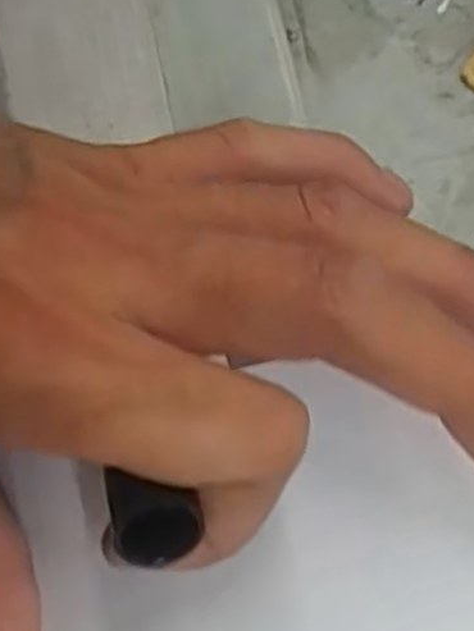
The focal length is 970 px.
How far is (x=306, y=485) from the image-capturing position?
0.211 meters

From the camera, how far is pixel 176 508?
176 mm

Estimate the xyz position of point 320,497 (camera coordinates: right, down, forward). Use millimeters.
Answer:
(18, 40, 211)

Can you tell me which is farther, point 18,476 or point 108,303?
point 18,476

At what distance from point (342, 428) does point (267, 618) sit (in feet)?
0.147

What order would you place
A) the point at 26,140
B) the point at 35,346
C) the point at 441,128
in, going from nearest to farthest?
the point at 35,346
the point at 26,140
the point at 441,128

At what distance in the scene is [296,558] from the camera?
21.3 cm

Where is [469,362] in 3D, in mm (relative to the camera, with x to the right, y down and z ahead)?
(43, 9, 176)

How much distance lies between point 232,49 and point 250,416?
0.122 metres

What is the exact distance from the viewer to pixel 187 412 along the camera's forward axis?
17.0cm

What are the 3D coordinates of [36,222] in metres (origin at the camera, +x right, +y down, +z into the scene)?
(-0.036, -0.017, 0.180)

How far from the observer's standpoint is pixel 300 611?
0.212 meters

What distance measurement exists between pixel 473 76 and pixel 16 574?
0.327m

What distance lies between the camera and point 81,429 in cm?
17.1

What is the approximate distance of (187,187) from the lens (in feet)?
0.668

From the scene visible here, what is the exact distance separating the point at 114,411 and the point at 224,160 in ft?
0.230

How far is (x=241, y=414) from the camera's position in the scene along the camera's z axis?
17.2 centimetres

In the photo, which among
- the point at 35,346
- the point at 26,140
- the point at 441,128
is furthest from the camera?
the point at 441,128

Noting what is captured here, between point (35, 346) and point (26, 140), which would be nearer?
point (35, 346)

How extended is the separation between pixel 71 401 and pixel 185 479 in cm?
2.4

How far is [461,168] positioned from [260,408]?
0.944ft

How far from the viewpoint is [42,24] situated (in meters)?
0.258
